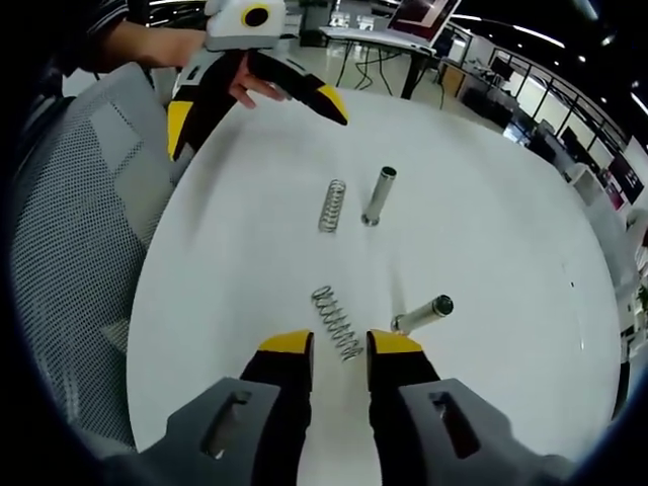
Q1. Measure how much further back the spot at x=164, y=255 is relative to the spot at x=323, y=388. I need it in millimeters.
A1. ~34 mm

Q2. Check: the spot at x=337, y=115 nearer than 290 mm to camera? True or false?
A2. true

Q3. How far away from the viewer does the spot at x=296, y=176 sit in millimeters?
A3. ~215 mm

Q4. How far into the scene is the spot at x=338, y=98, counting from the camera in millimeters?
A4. ~183 mm

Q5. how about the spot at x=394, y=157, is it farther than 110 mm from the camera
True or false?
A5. true

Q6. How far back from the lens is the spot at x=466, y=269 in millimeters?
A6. ~175 mm

